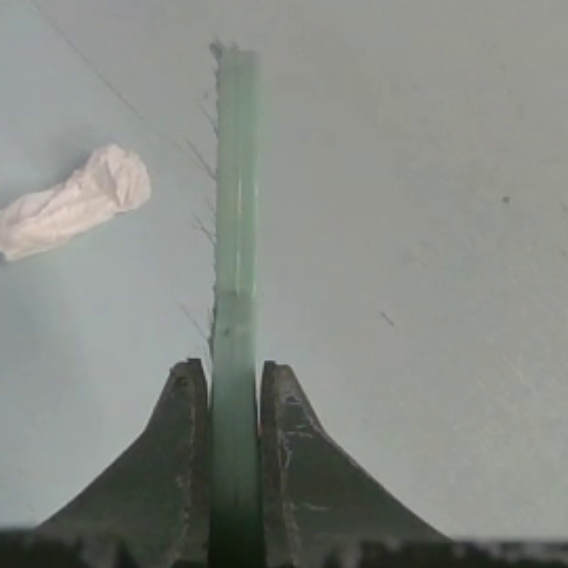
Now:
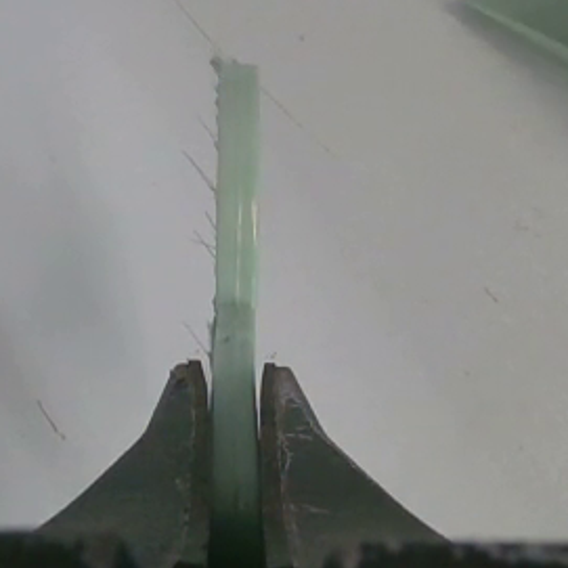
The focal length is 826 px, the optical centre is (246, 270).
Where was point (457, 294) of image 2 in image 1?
[360, 320]
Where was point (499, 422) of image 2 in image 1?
[404, 434]
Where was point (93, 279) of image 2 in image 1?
[20, 321]
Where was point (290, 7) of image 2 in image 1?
[197, 67]
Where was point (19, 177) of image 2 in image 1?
out of view
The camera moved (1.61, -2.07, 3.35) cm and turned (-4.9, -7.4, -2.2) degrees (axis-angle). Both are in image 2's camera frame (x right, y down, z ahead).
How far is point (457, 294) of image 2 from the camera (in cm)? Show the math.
Same point in image 1: (360, 320)
Lens distortion: small
With the camera's turn undone = (360, 320) rotated by (4.9, 7.4, 2.2) degrees = (470, 256)
Parallax in y = 256 - 294 = -38 px
Pixels from centre = 256 - 270 = -14 px
Depth = (focal length · move down - pixels from centre · move ahead) / parallax = (826 · (-2.07) - (-14) · 3.35) / (-38) = (-1709.82 - (-46.9)) / (-38) = -1662.92 / (-38) = 43.8 cm
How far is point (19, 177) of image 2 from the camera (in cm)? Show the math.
Same point in image 1: out of view, so can't triangulate
Depth ≈ 45.0 cm
